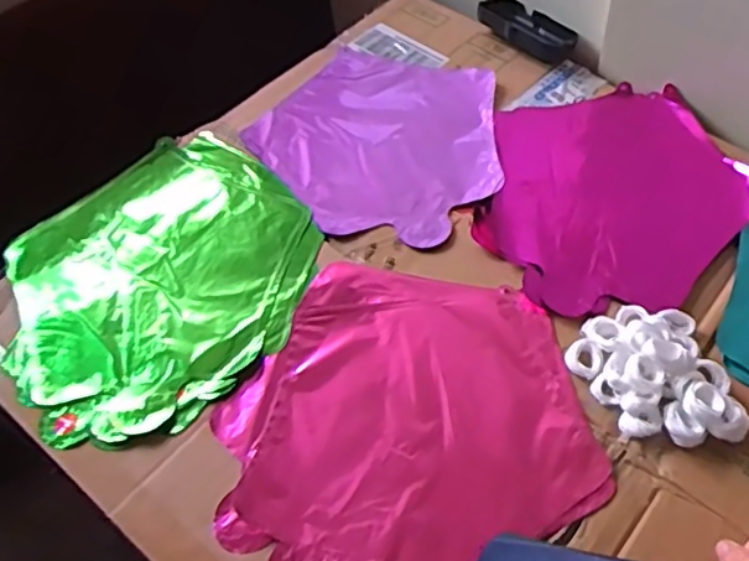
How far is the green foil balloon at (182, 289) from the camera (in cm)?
56.3
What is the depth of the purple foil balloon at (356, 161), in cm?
66.0
